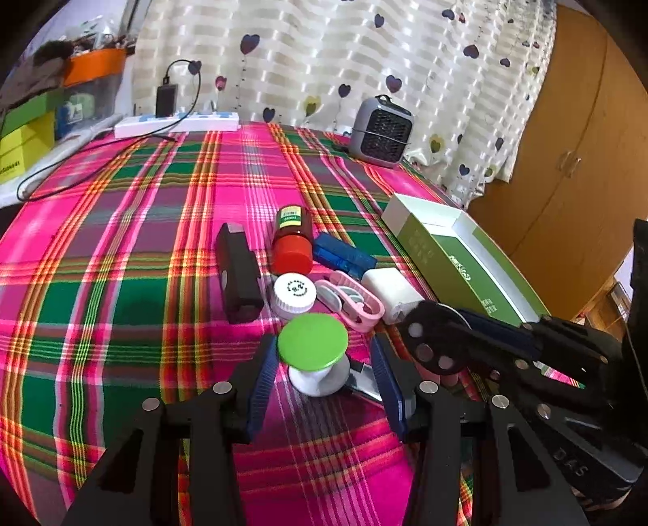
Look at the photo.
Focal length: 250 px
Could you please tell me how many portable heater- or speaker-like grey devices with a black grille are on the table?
Just one.
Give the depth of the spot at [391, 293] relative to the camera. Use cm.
approx. 17.0 cm
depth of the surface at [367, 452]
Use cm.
approx. 10.8 cm
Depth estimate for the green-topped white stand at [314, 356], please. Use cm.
approx. 10.6 cm
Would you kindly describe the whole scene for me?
A table covered with a bright pink, green and yellow plaid cloth holds a cluster of small items, including a brown bottle with a red cap, a pink and white object and an open green and white box. Black gripper jaws reach in from the bottom of the view. Behind the table are a pale curtain with heart patterns and a wooden cabinet.
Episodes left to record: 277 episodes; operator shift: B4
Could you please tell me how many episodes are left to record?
277 episodes
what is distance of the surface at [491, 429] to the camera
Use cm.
approx. 5.2 cm
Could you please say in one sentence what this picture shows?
It shows black robotic gripper parts in front of assorted small objects on a colourful plaid tablecloth, with a heart-patterned curtain behind.
